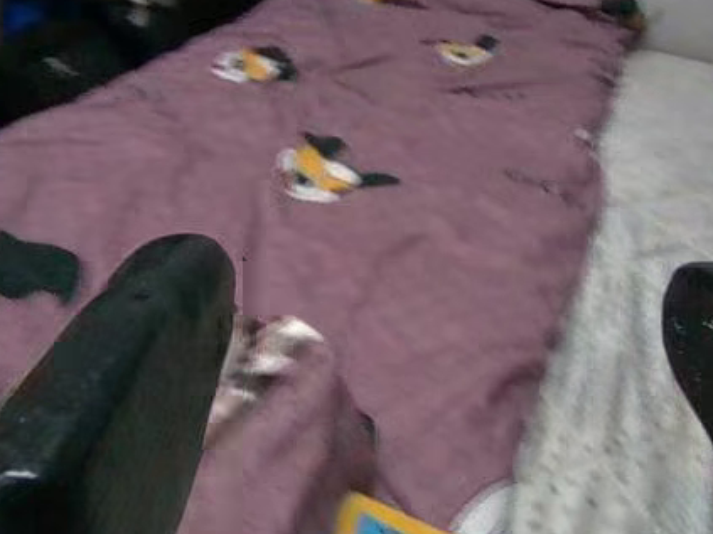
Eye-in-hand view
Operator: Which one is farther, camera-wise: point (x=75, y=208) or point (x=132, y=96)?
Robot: point (x=132, y=96)
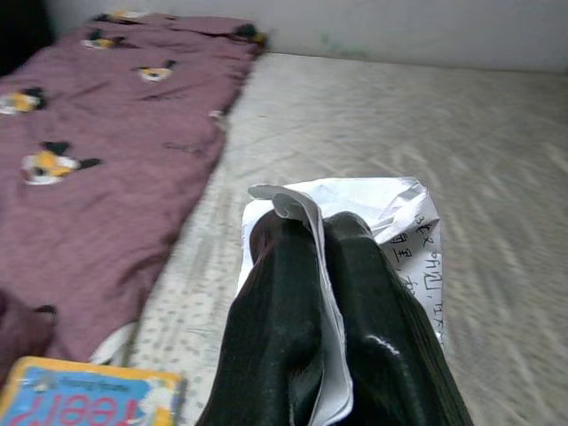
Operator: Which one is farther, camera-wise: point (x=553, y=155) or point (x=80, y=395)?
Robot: point (x=553, y=155)
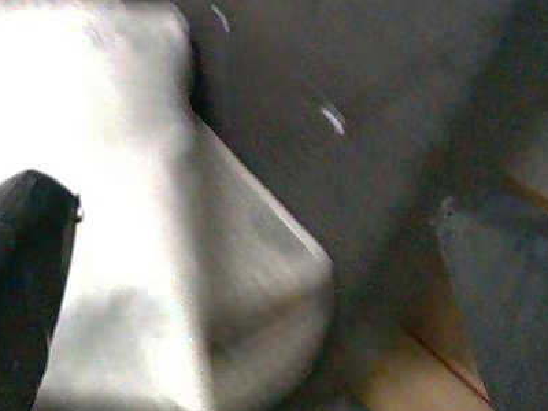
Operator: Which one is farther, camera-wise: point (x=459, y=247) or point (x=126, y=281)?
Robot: point (x=126, y=281)
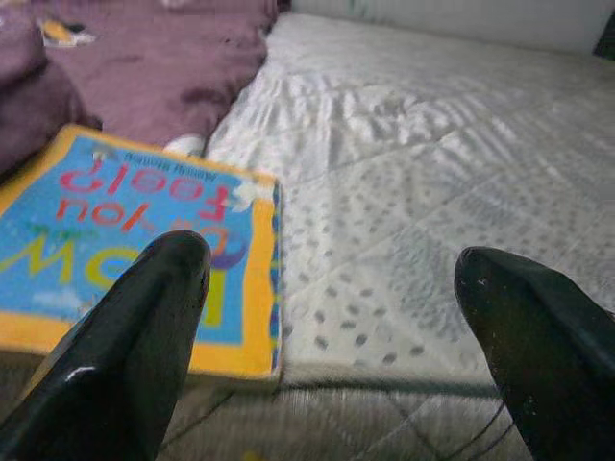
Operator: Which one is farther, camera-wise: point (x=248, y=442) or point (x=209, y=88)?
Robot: point (x=209, y=88)
